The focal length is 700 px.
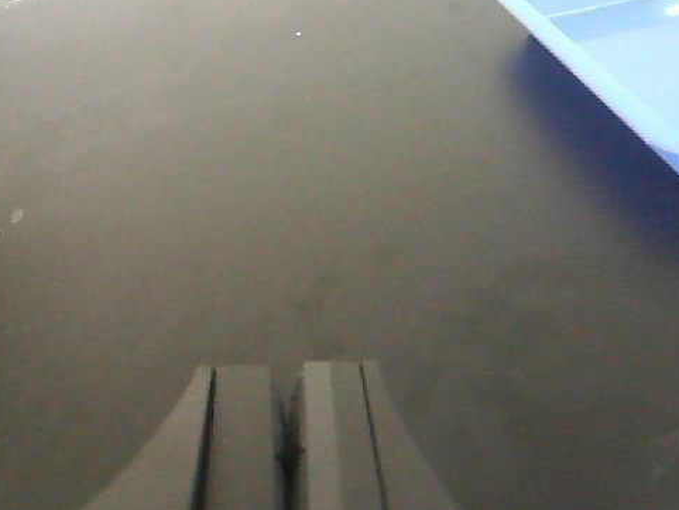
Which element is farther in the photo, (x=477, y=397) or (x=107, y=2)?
(x=107, y=2)

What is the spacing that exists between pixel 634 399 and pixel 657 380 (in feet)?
0.040

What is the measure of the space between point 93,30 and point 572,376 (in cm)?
54.3

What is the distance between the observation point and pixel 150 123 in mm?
468

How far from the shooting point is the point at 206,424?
3.72 inches

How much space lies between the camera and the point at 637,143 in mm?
368

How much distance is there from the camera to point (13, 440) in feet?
0.900

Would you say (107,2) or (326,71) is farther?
(107,2)

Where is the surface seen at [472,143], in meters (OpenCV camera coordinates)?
(0.074, -0.062, 0.392)

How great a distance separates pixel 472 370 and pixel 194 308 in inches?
5.06

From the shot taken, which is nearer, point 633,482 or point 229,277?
point 633,482

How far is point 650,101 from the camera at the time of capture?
0.401 m

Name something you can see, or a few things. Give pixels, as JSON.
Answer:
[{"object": "blue tray", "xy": [583, 33]}]

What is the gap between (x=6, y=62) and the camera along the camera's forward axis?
599 mm

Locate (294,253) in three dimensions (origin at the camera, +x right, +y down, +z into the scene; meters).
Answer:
(-0.022, -0.001, 0.340)

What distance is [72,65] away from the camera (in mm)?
570

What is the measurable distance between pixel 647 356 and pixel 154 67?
42.4 cm

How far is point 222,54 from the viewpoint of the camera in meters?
0.542
